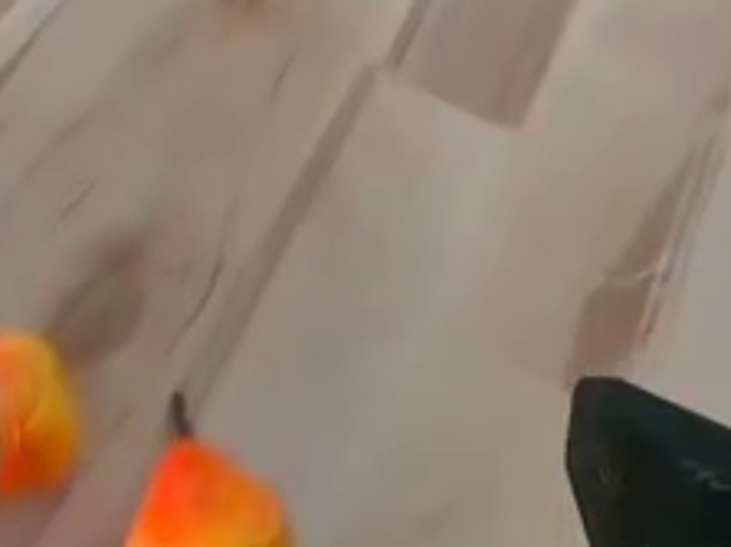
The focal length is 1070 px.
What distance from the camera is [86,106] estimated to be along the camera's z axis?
0.255m

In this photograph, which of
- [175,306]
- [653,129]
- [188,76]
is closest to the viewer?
[175,306]

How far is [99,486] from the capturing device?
0.212 metres

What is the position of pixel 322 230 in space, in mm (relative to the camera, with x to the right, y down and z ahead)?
(-11, -10, 256)

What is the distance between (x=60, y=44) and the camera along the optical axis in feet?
0.862

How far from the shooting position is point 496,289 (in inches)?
10.25

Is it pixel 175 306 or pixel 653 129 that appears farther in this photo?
pixel 653 129

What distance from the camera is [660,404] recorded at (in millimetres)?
103

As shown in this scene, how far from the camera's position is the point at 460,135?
11.07 inches

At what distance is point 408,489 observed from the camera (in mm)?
230

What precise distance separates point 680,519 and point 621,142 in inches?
8.41

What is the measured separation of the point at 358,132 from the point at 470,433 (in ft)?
0.269

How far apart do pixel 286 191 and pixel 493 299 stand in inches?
2.17

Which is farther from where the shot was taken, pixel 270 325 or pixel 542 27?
pixel 542 27

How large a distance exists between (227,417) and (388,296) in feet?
0.163

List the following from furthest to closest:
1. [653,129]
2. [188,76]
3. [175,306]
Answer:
1. [653,129]
2. [188,76]
3. [175,306]

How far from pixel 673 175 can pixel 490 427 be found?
94 millimetres

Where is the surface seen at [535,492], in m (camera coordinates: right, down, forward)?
(0.035, 0.047, 0.238)

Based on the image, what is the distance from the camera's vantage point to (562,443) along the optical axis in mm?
245

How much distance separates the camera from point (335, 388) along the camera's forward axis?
0.237 metres

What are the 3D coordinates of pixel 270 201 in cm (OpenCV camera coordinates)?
(-2.4, -1.7, 25.6)

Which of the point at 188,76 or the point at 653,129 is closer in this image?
the point at 188,76

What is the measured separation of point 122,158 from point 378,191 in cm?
6.3
